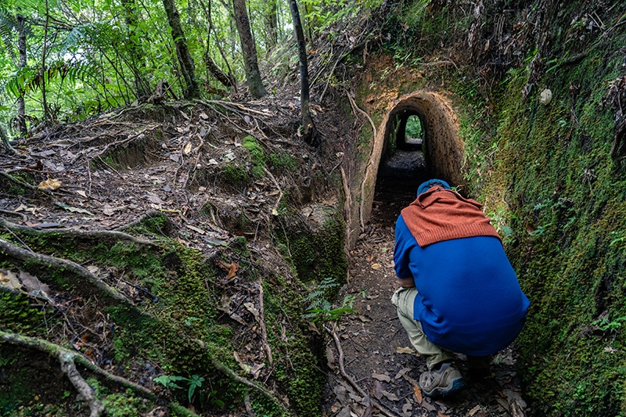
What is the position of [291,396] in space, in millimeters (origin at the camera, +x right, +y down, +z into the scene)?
(-181, 1576, 2691)

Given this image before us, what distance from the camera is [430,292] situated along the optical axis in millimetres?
3027

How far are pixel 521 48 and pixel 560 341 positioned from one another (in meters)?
3.90

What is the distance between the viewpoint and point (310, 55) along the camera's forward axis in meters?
7.77

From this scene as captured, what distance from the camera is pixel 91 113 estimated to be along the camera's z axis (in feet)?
16.8

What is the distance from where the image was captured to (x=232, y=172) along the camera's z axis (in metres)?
4.24

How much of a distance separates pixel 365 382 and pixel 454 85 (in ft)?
17.4

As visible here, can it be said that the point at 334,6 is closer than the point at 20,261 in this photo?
No

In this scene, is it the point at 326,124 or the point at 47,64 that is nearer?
the point at 47,64

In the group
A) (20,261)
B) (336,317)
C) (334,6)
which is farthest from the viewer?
(334,6)

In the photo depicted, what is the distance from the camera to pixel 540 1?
164 inches

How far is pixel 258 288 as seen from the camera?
9.97 ft

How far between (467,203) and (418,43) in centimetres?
460

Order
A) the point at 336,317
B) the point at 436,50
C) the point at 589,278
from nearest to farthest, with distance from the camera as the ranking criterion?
the point at 589,278
the point at 336,317
the point at 436,50

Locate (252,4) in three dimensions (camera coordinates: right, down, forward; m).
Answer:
(-2.03, -6.85, 10.75)

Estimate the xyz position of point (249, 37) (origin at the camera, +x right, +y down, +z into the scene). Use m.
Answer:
(-1.20, -3.22, 6.05)

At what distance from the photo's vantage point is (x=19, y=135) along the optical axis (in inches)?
177

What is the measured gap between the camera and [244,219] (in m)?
3.80

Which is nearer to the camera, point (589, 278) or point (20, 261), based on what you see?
point (20, 261)

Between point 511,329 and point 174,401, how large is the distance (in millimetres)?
2727

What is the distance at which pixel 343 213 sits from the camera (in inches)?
241

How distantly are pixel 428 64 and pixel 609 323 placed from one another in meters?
5.50

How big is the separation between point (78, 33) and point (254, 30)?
29.3 ft
